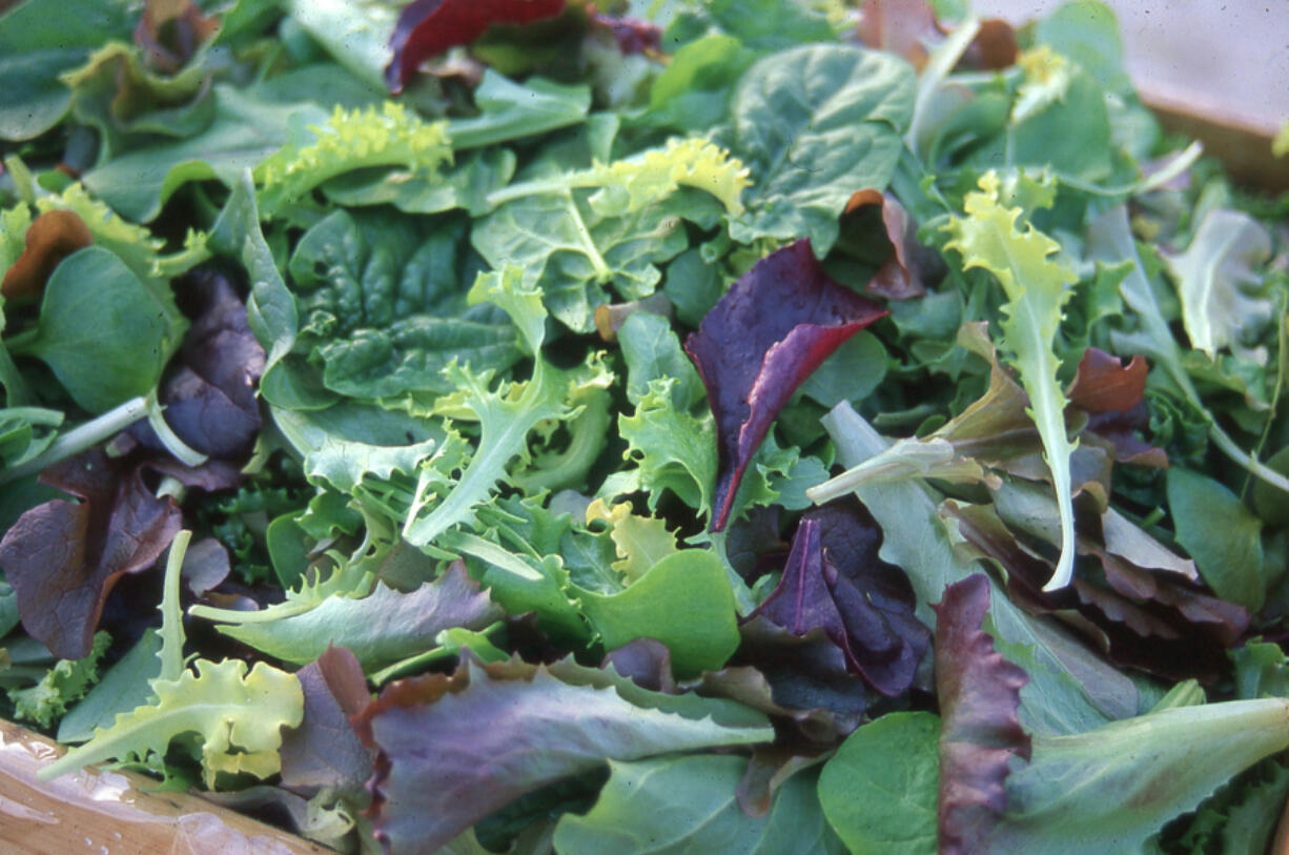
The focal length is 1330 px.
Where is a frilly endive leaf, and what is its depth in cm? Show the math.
Position in the image: (1026, 326)
Opposite edges: (991, 171), (1068, 582)
Size in pixels = sqrt((1068 - 991)**2 + (582 - 171)**2) = 418 px
Real size ~ 10.6 cm
Depth = focal length * real size / size in pixels = 1330 * 10.6 / 418 = 33.7 cm
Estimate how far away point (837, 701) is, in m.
0.30
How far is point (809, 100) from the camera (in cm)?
39.0
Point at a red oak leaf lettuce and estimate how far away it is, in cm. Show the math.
Position in the image: (768, 352)
Opposite edges: (713, 530), (814, 255)
Size in pixels = sqrt((814 - 713)**2 + (530 - 255)**2) = 293 px
Real size ~ 7.4 cm
Depth = focal length * real size / size in pixels = 1330 * 7.4 / 293 = 33.6 cm
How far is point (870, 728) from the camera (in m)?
0.29
